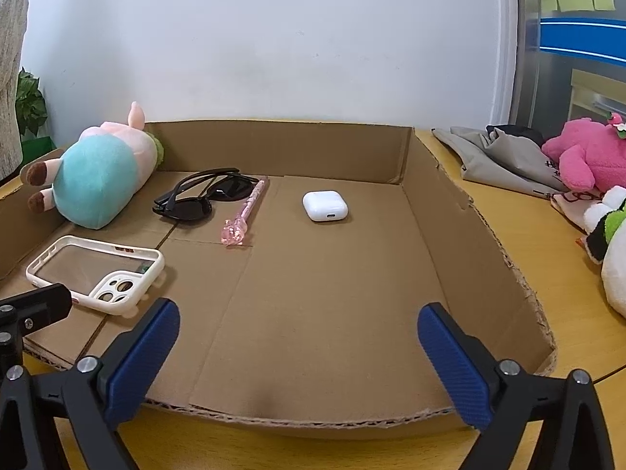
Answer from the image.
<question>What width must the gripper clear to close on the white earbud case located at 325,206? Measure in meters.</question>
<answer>roughly 0.045 m</answer>
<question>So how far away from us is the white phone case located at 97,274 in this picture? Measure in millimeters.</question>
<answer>roughly 222 mm</answer>
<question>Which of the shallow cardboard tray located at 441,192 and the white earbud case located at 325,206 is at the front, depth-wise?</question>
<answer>the shallow cardboard tray</answer>
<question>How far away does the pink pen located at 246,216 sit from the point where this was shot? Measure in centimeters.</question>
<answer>roughly 30.5 cm</answer>
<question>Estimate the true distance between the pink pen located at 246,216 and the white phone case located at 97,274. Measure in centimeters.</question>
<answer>roughly 16.2 cm</answer>
